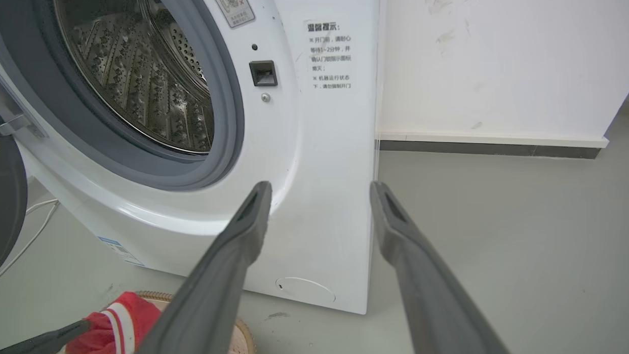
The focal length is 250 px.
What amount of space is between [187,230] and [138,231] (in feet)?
0.439

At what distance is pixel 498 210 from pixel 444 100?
0.349 meters

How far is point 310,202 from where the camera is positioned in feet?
0.954

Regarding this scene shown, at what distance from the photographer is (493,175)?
0.741 metres

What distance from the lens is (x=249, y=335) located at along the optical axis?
0.359m

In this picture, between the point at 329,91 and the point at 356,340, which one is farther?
the point at 356,340

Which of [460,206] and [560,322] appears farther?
[460,206]

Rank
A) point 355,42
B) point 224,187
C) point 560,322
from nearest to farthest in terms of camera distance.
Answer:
point 355,42 → point 224,187 → point 560,322

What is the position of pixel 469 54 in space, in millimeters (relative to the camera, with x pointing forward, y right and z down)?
(651, 414, -329)

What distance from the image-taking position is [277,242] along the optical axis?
1.207ft

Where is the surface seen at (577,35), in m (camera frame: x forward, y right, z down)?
(0.557, 0.636, -0.342)

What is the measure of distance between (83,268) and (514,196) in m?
1.212

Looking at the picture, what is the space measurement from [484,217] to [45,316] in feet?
3.719

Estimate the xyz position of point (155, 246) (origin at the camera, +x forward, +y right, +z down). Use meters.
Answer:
(0.497, -0.321, 0.139)

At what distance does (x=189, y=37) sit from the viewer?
0.210m

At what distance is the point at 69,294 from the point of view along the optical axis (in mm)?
617

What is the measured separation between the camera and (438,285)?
0.218 feet

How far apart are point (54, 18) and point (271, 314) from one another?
0.615 meters

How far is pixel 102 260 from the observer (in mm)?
688

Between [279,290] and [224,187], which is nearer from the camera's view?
[224,187]

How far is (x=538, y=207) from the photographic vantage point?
63.3cm

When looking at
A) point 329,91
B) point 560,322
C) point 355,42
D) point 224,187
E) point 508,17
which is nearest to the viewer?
point 355,42

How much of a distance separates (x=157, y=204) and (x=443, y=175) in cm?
75.4
